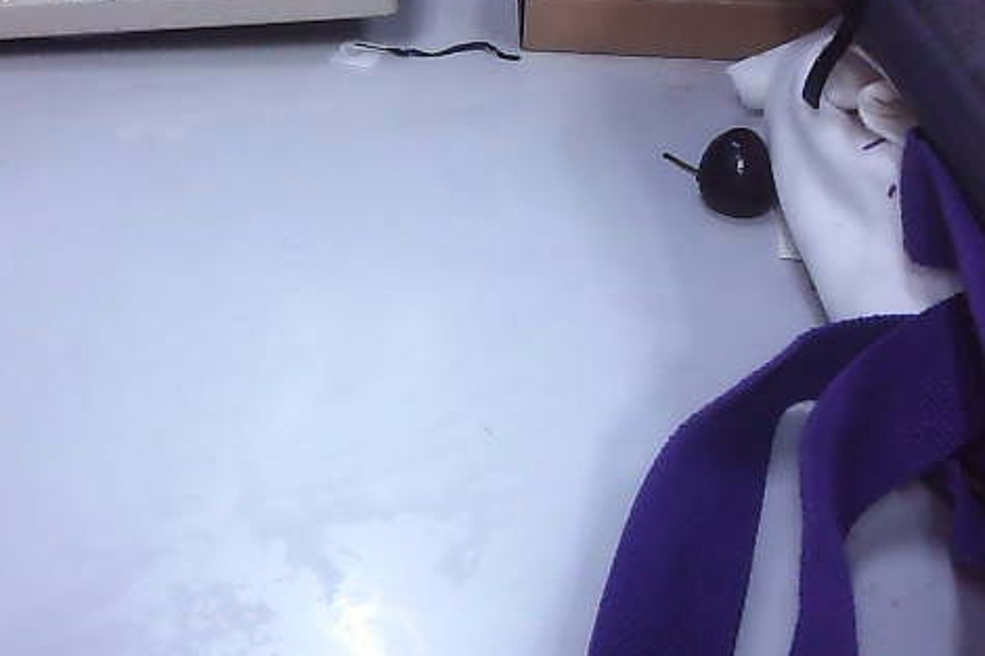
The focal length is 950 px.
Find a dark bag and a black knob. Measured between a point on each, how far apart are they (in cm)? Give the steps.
Dark bag: at (983, 74), depth ≈ 23.4 cm
Black knob: at (736, 168), depth ≈ 33.4 cm
Offset across the image ≈ 2.9 cm
Depth offset = 33.4 − 23.4 = 10.0 cm
Total distance = √(offset across the image² + depth offset²) = √(2.9² + 10.0²) = 10.4 cm
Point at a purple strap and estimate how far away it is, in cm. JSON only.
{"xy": [826, 564], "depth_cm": 20.2}
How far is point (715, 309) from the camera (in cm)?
31.2
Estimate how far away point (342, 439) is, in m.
0.28
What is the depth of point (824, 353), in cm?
24.1
